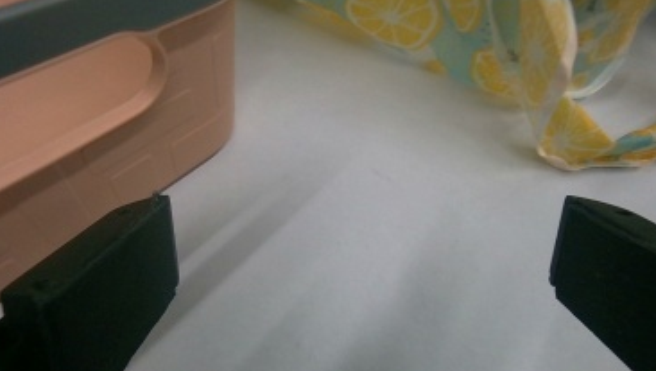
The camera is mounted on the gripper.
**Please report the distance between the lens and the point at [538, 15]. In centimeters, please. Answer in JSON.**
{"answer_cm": 17.0}

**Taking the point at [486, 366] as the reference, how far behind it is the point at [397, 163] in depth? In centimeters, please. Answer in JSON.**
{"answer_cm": 5.2}

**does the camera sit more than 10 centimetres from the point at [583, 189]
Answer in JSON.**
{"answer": true}

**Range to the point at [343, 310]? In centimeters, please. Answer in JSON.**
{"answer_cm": 14.6}

